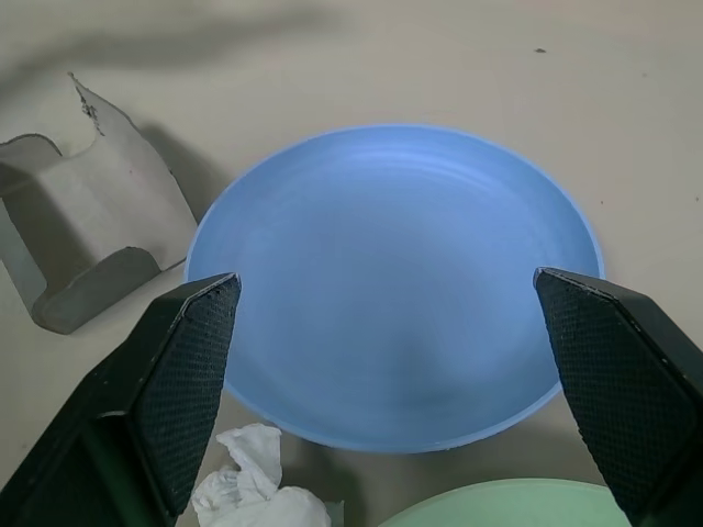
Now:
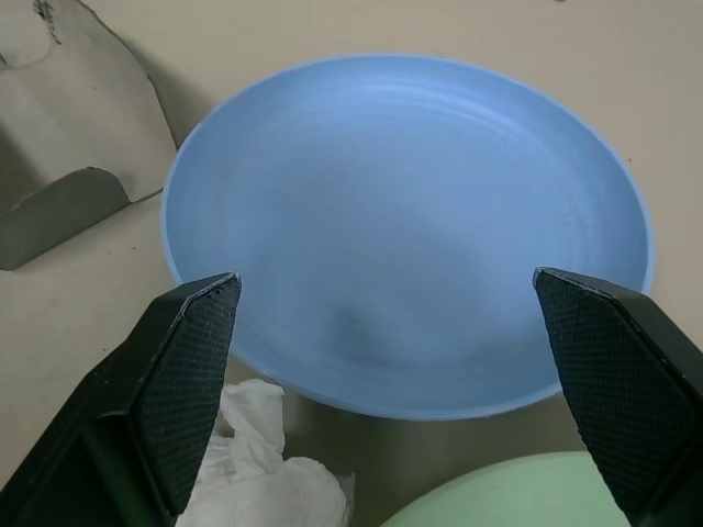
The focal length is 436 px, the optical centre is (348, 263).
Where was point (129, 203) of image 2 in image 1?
[159, 272]
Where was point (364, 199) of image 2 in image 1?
[358, 257]
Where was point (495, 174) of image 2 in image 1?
[477, 226]
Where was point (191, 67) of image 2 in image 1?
[212, 145]
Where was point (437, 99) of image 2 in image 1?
[423, 162]
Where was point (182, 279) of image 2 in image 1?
hidden
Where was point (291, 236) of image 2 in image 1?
[295, 294]
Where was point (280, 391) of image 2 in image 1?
[278, 432]
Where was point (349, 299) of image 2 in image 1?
[344, 348]
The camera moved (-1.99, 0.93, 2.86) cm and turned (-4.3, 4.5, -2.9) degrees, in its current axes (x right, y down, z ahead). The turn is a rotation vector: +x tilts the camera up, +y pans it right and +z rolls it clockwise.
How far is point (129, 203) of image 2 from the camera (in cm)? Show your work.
In image 1: (159, 272)
Lens distortion: small
With the camera's turn undone = (159, 272) rotated by (4.3, -4.5, 2.9) degrees = (117, 228)
Disparity in y = 228 - 203 = 25 px
Pixels from centre = 228 - 263 = -35 px
Depth = (focal length * move down - pixels from centre * move ahead) / disparity = (436 * 0.93 - (-35) * 2.86) / 25 = (405.48 - (-100.1)) / 25 = 505.58 / 25 = 20.2 cm
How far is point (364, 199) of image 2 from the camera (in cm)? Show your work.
In image 1: (358, 257)
Lens distortion: small
With the camera's turn undone = (358, 257) rotated by (4.3, -4.5, 2.9) degrees = (325, 224)
Disparity in x = 325 - 364 = -39 px
Pixels from centre = 325 - 348 = -23 px
Depth = (focal length * move right - pixels from centre * move ahead) / disparity = (436 * (-1.99) - (-23) * 2.86) / (-39) = (-867.64 - (-65.78)) / (-39) = -801.86 / (-39) = 20.6 cm
